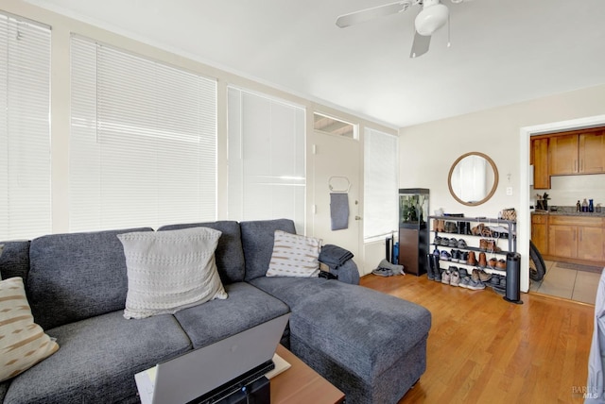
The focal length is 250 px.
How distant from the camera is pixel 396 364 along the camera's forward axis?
1.42 metres

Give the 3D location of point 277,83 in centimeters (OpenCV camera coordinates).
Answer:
(-27, -128, 273)

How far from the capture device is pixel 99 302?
5.03 ft

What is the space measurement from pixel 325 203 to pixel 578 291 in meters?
3.37

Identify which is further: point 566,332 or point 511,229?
point 511,229

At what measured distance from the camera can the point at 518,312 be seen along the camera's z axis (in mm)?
2650

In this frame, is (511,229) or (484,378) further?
(511,229)

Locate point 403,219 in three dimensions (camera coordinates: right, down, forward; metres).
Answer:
(1.63, 0.28, 4.10)

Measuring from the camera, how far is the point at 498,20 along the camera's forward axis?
173 cm

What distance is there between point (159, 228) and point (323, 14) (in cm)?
193

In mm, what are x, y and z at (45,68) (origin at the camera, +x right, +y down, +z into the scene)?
(-1687, -879, 1661)

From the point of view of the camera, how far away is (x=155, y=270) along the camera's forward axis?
157 cm

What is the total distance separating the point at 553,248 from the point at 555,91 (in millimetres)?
3179

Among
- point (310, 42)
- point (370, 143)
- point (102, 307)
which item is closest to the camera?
point (102, 307)

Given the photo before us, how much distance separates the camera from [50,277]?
1.44 m

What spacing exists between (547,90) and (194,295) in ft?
13.7

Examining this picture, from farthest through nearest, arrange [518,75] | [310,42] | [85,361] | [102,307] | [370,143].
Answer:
[370,143] > [518,75] > [310,42] > [102,307] > [85,361]

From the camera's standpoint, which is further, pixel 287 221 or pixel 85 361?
pixel 287 221

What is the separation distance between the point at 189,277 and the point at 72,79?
1584 millimetres

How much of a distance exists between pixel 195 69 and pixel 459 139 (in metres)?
3.64

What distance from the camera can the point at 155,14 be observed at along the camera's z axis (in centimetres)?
172

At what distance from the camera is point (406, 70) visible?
243 cm

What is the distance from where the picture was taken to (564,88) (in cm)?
283
